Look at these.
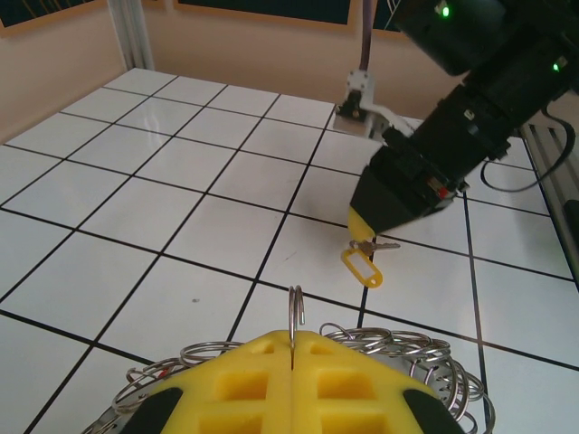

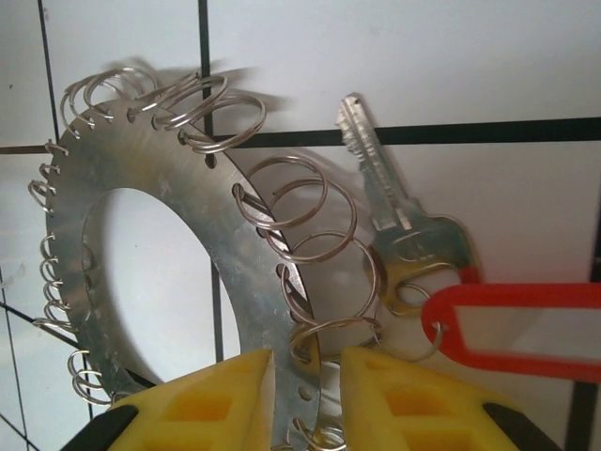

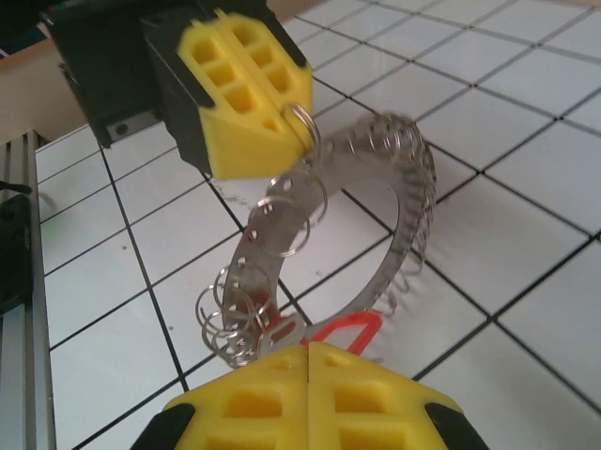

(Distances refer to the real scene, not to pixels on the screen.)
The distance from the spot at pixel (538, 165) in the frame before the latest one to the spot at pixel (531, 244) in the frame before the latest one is 1.5 cm.
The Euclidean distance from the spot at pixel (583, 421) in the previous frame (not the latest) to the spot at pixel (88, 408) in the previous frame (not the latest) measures 21.9 cm.
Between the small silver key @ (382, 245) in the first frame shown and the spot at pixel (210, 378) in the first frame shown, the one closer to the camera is the spot at pixel (210, 378) in the first frame shown.
